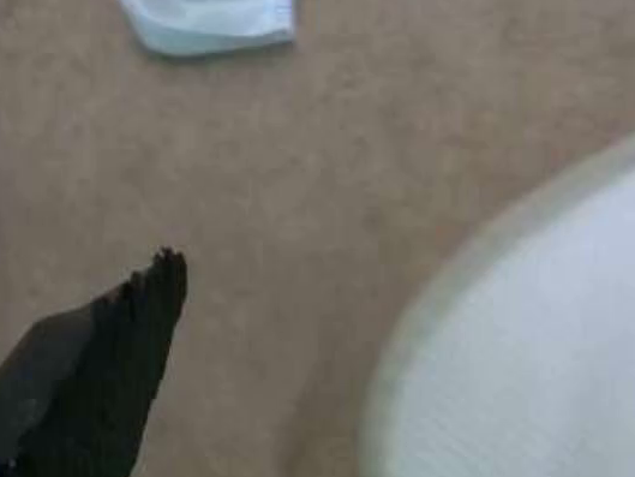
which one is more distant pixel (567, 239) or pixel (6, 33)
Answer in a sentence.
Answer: Comparing pixel (567, 239) with pixel (6, 33), the object at greater depth is pixel (6, 33).
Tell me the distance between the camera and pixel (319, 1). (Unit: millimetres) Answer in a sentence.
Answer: The image puts pixel (319, 1) at a depth of 365 mm.
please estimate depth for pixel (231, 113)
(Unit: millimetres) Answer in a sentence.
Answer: In this image, the depth of pixel (231, 113) is roughly 348 mm.
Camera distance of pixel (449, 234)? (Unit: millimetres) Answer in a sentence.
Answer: Pixel (449, 234) is at a depth of 284 mm.
